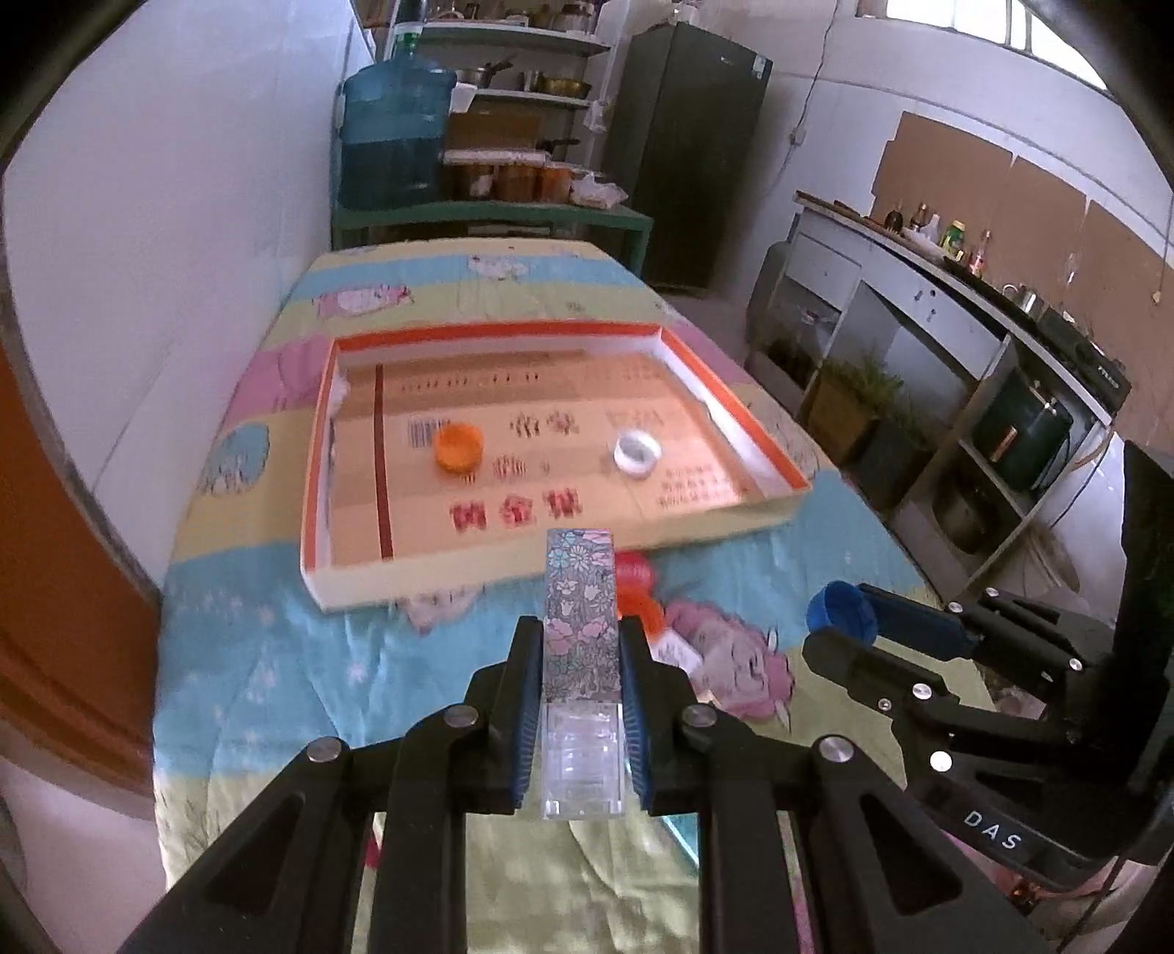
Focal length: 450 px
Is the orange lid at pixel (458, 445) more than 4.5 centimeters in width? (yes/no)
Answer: No
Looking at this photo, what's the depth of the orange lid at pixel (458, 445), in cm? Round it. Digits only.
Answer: 27
